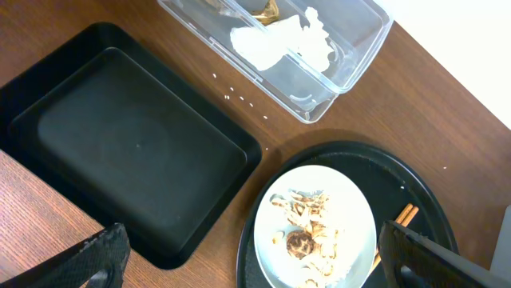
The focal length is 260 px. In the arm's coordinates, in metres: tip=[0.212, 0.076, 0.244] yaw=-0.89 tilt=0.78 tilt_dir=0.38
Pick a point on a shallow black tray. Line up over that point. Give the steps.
Shallow black tray: pixel (120, 144)
Spot straight below the gripper: (197, 222)
Offset right in the image: about -0.104 m
Offset up in the image: about 0.094 m
Image right, in the arm's axes = (cos(yaw), sin(yaw)) = (cos(-0.89), sin(-0.89)) = (0.629, -0.777)
Image up, in the arm's axes = (-sin(yaw), cos(yaw)) = (0.777, 0.629)
Move = offset right * image right + offset up * image up = -0.104 * (0.629, -0.777) + 0.094 * (0.777, 0.629) = (0.008, 0.140) m
Goal = tip + move = (0.212, 0.076) + (0.008, 0.140) = (0.220, 0.216) m
Length of the move = sqrt(0.008^2 + 0.140^2) = 0.140 m
Lined up already (within 0.02 m)? 0.140 >= 0.02, so no
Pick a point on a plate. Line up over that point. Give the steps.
Plate: pixel (350, 210)
Spot straight below the gripper: (197, 222)
Offset right in the image: about 0.218 m
Offset up in the image: about 0.019 m
Image right, in the arm's axes = (cos(yaw), sin(yaw)) = (cos(-0.89), sin(-0.89)) = (0.629, -0.777)
Image up, in the arm's axes = (-sin(yaw), cos(yaw)) = (0.777, 0.629)
Move = offset right * image right + offset up * image up = 0.218 * (0.629, -0.777) + 0.019 * (0.777, 0.629) = (0.152, -0.157) m
Goal = tip + move = (0.212, 0.076) + (0.152, -0.157) = (0.364, -0.081) m
Length of the move = sqrt(0.152^2 + (-0.157)^2) = 0.219 m
Lined up already (within 0.02 m)? 0.219 >= 0.02, so no
